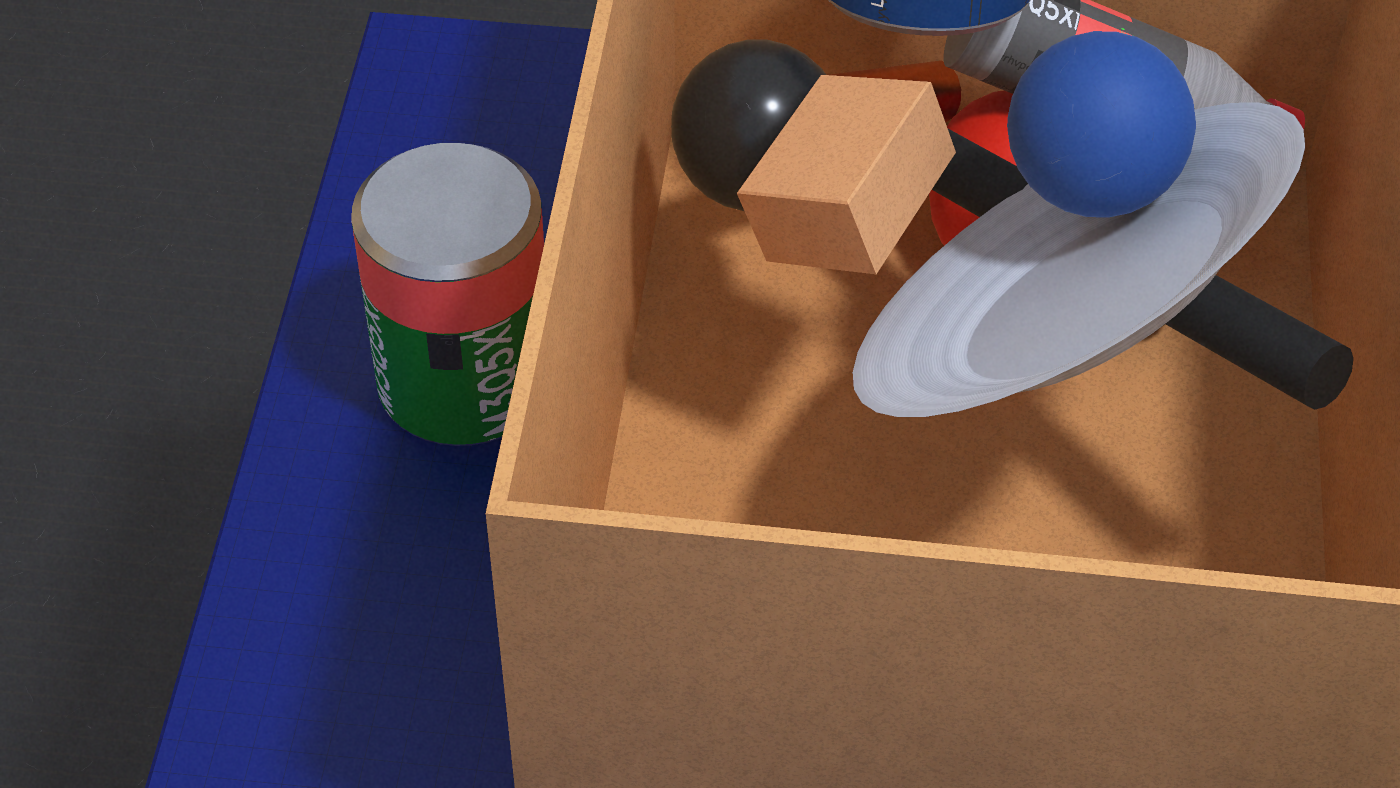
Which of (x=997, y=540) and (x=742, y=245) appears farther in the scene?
(x=742, y=245)

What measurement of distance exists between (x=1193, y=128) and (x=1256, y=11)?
0.667 ft

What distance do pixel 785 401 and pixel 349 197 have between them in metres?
0.228

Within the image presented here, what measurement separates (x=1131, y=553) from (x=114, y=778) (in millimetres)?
875

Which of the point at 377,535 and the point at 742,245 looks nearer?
the point at 377,535

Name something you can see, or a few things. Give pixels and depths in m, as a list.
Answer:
- can (448, 285): 0.946 m

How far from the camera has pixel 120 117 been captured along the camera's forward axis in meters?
2.029

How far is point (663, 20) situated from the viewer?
1.054 meters

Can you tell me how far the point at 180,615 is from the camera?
1.718 meters

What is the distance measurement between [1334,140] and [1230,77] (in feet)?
0.230

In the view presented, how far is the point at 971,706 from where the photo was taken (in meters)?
0.780

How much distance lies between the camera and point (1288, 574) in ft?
3.228

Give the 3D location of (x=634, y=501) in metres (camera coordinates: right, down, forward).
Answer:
(-0.027, 0.044, 1.006)

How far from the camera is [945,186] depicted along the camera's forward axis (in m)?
0.978

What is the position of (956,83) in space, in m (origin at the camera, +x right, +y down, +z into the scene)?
(0.109, -0.132, 1.057)

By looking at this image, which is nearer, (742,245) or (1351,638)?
(1351,638)

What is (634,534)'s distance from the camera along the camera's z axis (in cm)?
73.1

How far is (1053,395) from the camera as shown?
104.2 cm
